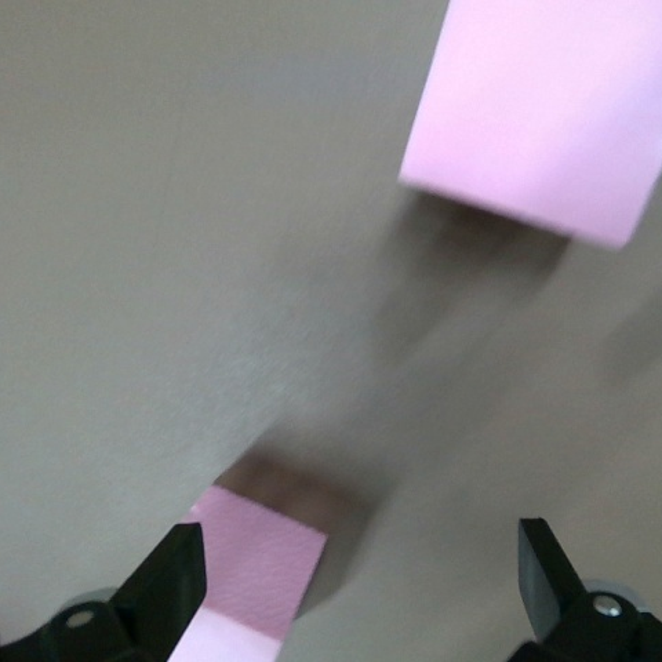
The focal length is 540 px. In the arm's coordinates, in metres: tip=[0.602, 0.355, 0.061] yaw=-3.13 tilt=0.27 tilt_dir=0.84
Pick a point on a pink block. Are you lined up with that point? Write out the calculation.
Pink block: pixel (556, 104)
Where the gripper would land: (398, 431)
Offset right in the picture ≈ 0.047 m
Offset up in the picture ≈ 0.119 m
Picture right, in the arm's axes = (cos(yaw), sin(yaw)) = (cos(-3.13), sin(-3.13)) = (-1.000, -0.012)
Picture up, in the arm's axes = (-sin(yaw), cos(yaw)) = (0.012, -1.000)
Move = offset right × picture right + offset up × picture up = 0.047 × (-1.000, -0.012) + 0.119 × (0.012, -1.000) = (-0.046, -0.120) m
New position = tip + move = (0.602, 0.355) + (-0.046, -0.120) = (0.556, 0.235) m
Distance to move = √((-0.046)² + (-0.120)²) = 0.129 m
Lined up (within 0.02 m)? 0.129 ≥ 0.02, so no
